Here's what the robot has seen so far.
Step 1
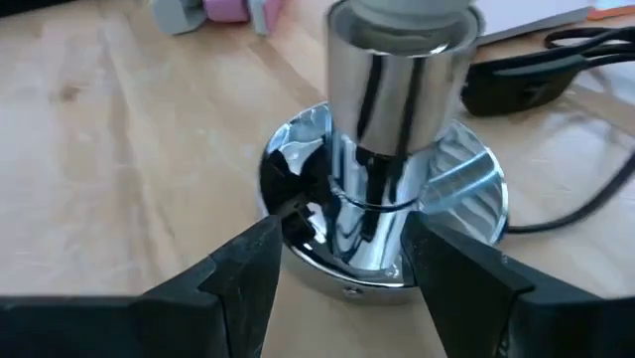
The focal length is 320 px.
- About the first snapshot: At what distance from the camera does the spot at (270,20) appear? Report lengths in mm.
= 233
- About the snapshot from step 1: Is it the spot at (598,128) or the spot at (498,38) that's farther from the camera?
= spot at (498,38)
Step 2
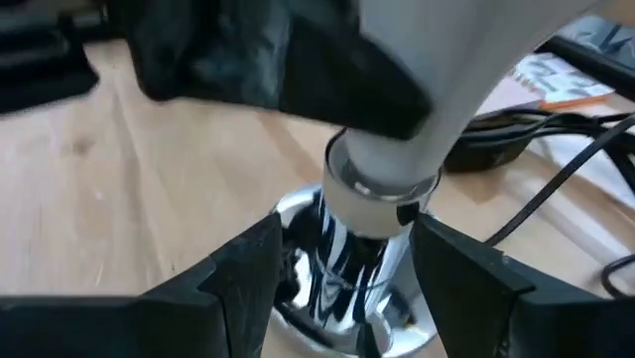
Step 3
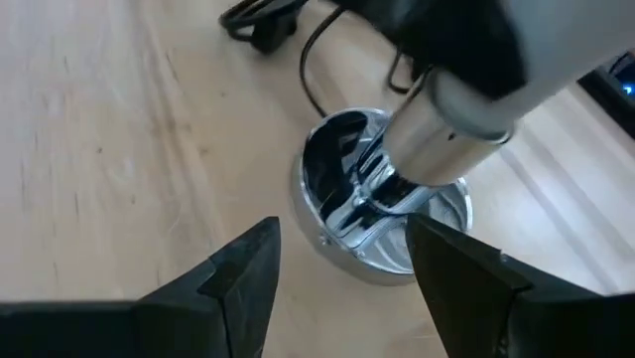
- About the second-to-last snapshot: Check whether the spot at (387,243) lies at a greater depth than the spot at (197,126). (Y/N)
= N.
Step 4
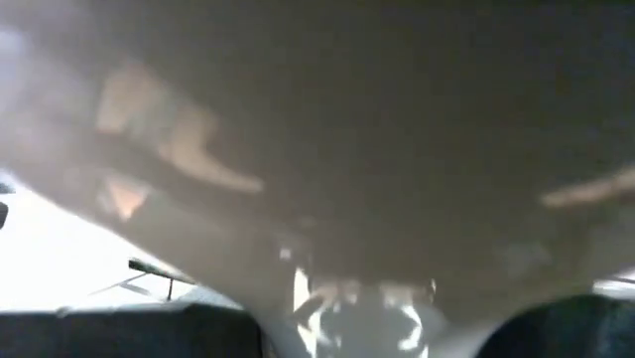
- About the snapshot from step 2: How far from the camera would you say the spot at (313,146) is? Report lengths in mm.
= 229
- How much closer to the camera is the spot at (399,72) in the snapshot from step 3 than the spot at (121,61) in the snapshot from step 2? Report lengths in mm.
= 42
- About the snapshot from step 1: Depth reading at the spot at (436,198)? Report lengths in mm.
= 125
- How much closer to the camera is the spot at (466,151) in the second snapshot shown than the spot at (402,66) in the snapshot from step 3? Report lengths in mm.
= 50
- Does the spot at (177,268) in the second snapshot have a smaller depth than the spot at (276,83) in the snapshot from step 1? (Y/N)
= Y.
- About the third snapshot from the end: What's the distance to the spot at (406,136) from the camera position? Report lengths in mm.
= 70
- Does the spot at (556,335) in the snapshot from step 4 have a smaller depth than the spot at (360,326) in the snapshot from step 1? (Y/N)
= Y.
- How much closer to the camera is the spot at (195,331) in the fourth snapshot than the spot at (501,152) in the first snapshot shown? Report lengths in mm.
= 115
